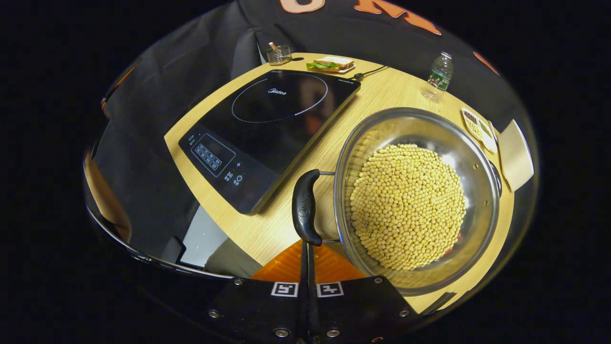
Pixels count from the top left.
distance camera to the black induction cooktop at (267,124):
8in.
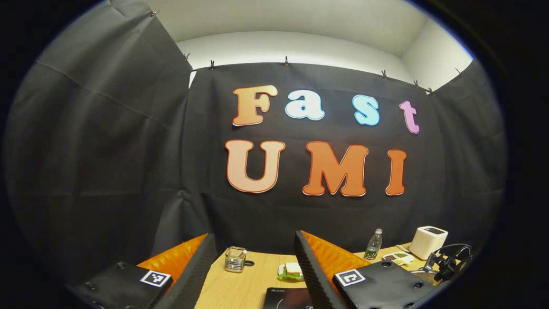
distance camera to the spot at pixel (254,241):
32in.
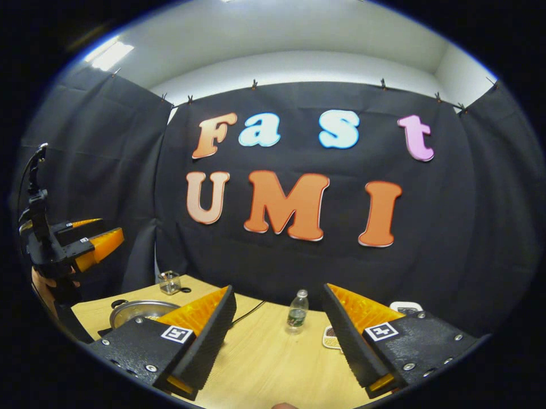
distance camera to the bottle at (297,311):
19in.
